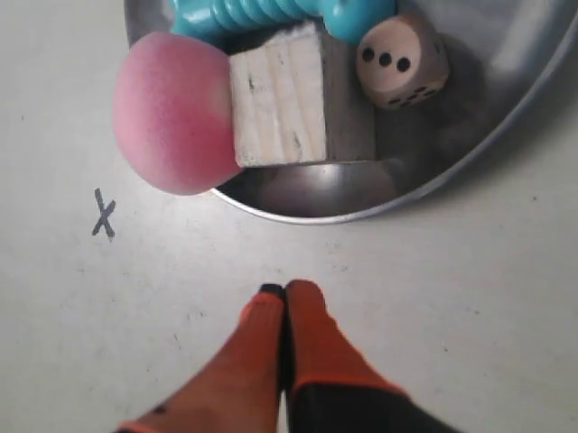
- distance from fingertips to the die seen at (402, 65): 11.2 cm
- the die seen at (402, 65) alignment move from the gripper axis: 4.7 cm right, 5.9 cm up
